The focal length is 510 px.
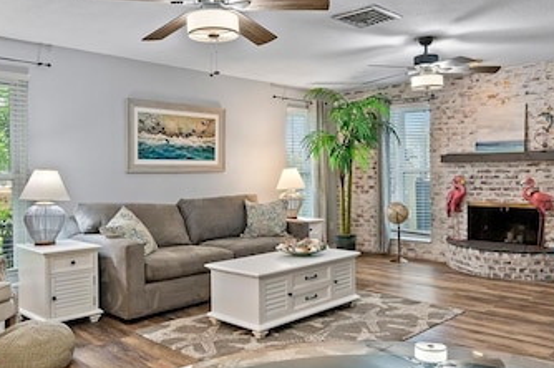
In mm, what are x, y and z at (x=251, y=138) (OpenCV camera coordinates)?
(-325, -598, 6687)

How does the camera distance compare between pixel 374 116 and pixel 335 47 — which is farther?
pixel 374 116

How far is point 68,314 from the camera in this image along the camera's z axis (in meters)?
4.05

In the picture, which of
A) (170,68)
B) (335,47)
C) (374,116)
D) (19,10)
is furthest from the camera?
(374,116)

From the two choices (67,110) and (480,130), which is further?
(480,130)

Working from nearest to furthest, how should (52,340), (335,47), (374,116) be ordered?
(52,340) < (335,47) < (374,116)

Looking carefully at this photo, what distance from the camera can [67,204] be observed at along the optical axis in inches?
199

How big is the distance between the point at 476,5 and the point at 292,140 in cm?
397

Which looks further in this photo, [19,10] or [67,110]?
[67,110]

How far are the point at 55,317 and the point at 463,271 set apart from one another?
4266 millimetres

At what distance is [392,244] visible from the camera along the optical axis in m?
7.20

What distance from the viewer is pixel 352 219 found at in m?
7.59

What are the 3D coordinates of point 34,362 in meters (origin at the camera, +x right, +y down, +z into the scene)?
(-1.39, 1.02, 3.04)

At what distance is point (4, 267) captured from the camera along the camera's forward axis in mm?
3802

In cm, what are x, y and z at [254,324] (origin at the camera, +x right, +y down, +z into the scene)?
(-16, 100, 374)

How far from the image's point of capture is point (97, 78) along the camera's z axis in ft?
16.9

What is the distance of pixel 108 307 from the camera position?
14.0 ft

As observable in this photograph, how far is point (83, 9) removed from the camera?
12.2 feet

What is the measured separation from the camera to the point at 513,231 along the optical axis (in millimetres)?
5940

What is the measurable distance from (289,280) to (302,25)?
203cm

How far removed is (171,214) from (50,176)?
124cm

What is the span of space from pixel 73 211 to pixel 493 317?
3875 millimetres

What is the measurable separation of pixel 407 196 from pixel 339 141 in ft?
3.95
